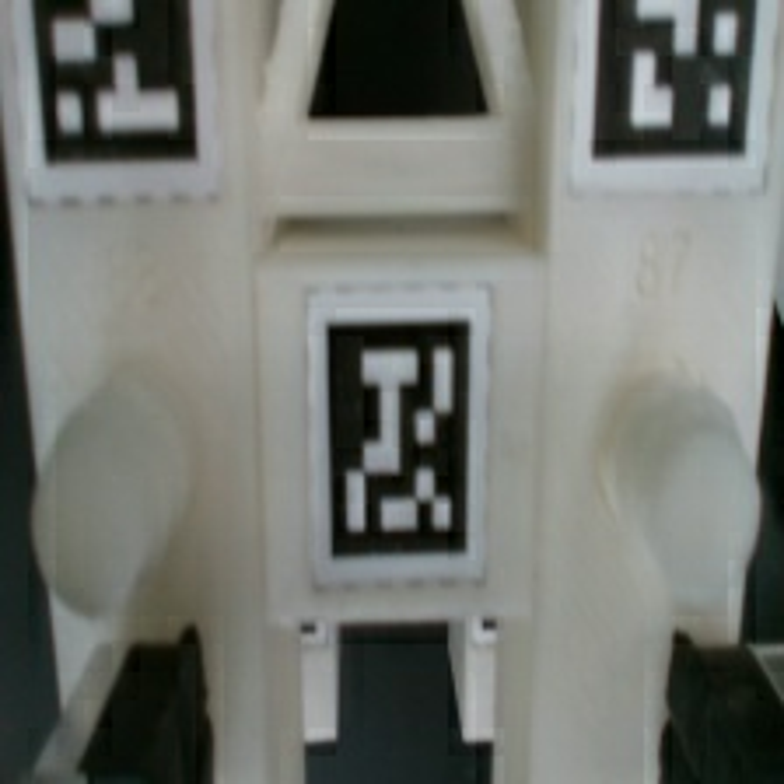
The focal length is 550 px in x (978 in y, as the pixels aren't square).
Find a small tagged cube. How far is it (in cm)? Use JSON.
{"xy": [397, 376], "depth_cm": 7.8}
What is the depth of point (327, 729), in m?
0.17
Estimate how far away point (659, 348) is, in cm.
7.7
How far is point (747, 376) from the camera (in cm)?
7.7
